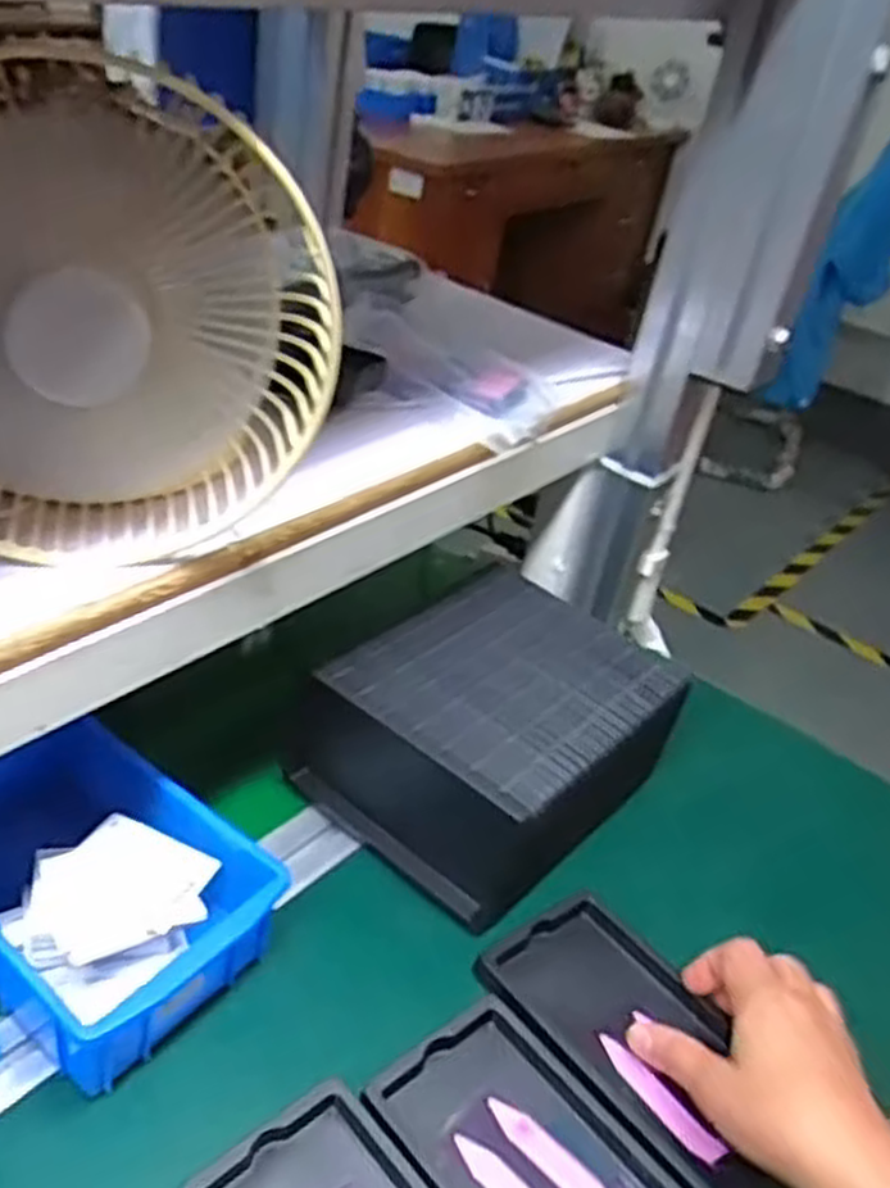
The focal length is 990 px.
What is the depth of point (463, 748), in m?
0.587
